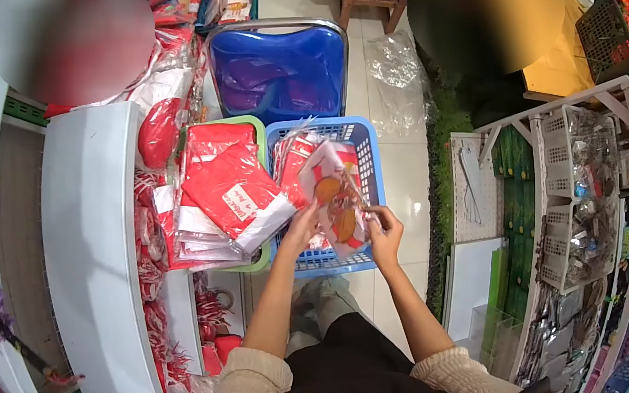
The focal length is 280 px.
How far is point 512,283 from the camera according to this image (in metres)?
1.127

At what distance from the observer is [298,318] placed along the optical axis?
1241mm

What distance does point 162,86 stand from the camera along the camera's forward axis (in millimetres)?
573

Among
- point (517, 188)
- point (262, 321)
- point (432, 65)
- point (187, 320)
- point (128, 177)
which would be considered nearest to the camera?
point (262, 321)

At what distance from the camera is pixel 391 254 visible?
1.623 ft

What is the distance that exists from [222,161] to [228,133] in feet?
0.293

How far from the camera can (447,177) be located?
4.186 ft

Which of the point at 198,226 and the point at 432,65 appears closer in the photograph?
the point at 198,226

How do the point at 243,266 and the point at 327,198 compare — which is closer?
the point at 327,198

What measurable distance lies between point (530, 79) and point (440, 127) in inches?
24.37

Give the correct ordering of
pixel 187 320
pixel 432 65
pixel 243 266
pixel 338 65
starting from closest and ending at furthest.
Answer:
1. pixel 338 65
2. pixel 243 266
3. pixel 187 320
4. pixel 432 65

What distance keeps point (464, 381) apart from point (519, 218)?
3.858ft

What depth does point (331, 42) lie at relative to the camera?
566 millimetres

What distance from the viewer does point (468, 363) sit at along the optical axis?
32.8 cm

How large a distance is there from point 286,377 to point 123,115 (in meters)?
0.592

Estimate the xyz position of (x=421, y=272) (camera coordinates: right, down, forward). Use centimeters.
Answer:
(54.2, 39.5, 133.7)

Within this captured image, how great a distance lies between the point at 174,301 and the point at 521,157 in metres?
1.524

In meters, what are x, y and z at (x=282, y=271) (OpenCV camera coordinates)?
(-0.059, 0.142, 0.515)

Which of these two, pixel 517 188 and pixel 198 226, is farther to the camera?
pixel 517 188

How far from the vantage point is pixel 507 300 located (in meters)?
1.127

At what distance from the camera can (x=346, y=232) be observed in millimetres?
566

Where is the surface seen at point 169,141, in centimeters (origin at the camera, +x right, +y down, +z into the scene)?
(-36.7, -13.1, 63.5)

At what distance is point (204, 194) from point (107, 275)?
31.2cm
